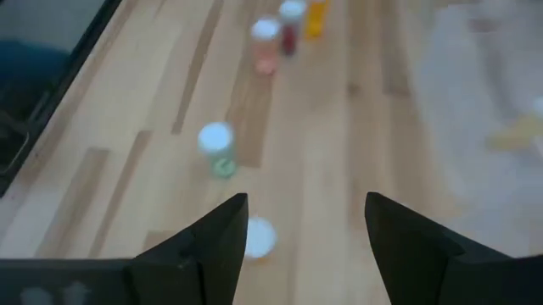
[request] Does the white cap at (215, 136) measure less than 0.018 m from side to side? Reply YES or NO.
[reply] NO.
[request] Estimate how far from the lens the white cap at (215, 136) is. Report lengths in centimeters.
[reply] Approx. 22.0 cm.
